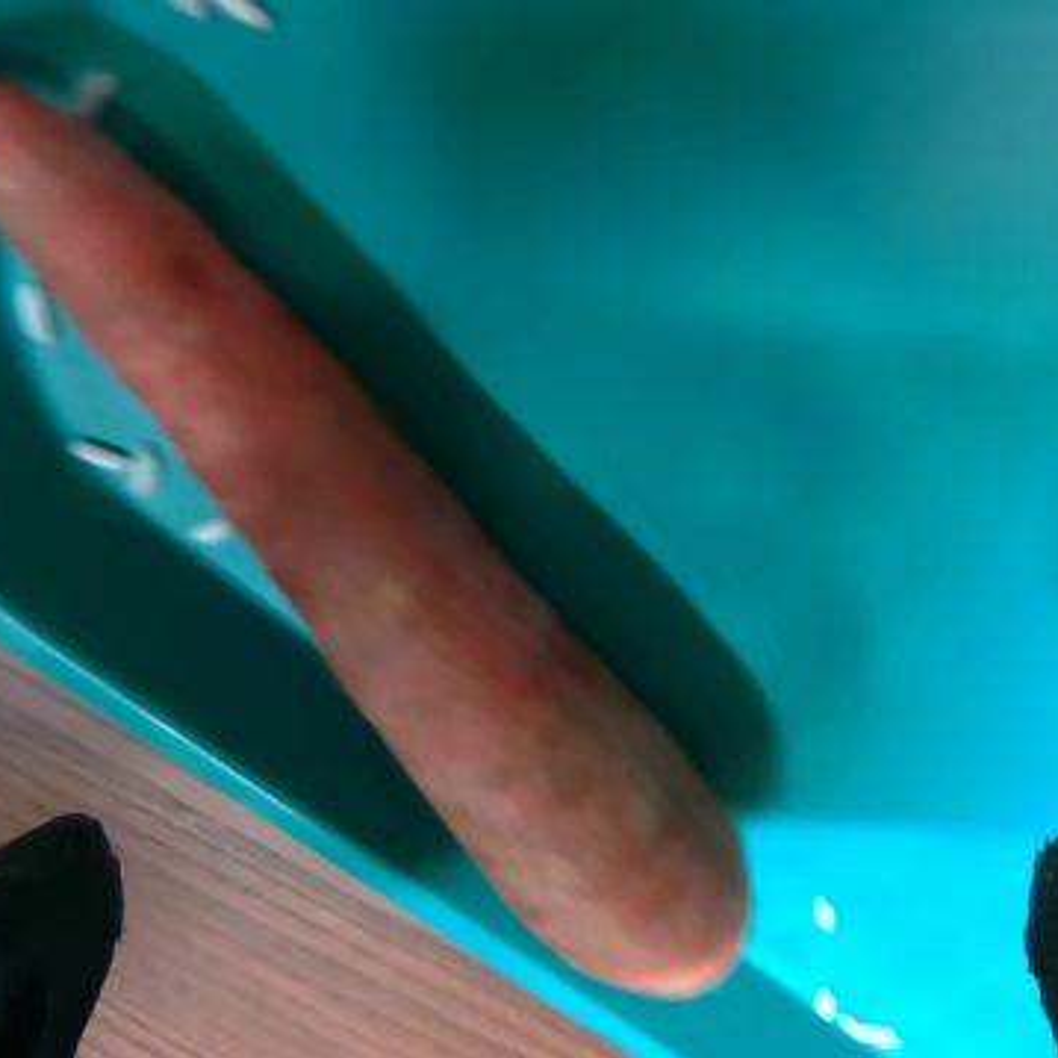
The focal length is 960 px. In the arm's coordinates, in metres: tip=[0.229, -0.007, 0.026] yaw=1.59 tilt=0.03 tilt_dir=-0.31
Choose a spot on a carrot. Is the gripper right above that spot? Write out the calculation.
Carrot: pixel (552, 770)
Spot straight below the gripper: (570, 789)
Offset right in the image ≈ -0.002 m
Offset up in the image ≈ 0.003 m
Image right, in the arm's axes = (cos(yaw), sin(yaw)) = (cos(1.59), sin(1.59)) = (-0.019, 1.000)
Image up, in the arm's axes = (-sin(yaw), cos(yaw)) = (-1.000, -0.019)
Move = offset right × image right + offset up × image up = -0.002 × (-0.019, 1.000) + 0.003 × (-1.000, -0.019) = (-0.003, -0.002) m
Target = tip + move = (0.229, -0.007) + (-0.003, -0.002) = (0.226, -0.009) m
Length of the move = √((-0.003)² + (-0.002)²) = 0.004 m
Lined up (within 0.02 m)? 0.004 < 0.02, so yes
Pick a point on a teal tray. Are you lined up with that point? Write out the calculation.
Teal tray: pixel (932, 334)
Spot straight below the gripper: (570, 789)
Offset right in the image ≈ 0.038 m
Offset up in the image ≈ 0.046 m
Image right, in the arm's axes = (cos(yaw), sin(yaw)) = (cos(1.59), sin(1.59)) = (-0.019, 1.000)
Image up, in the arm's axes = (-sin(yaw), cos(yaw)) = (-1.000, -0.019)
Move = offset right × image right + offset up × image up = 0.038 × (-0.019, 1.000) + 0.046 × (-1.000, -0.019) = (-0.047, 0.037) m
Target = tip + move = (0.229, -0.007) + (-0.047, 0.037) = (0.182, 0.030) m
Length of the move = √((-0.047)² + 0.037²) = 0.060 m
Lined up (within 0.02 m)? 0.060 ≥ 0.02, so no
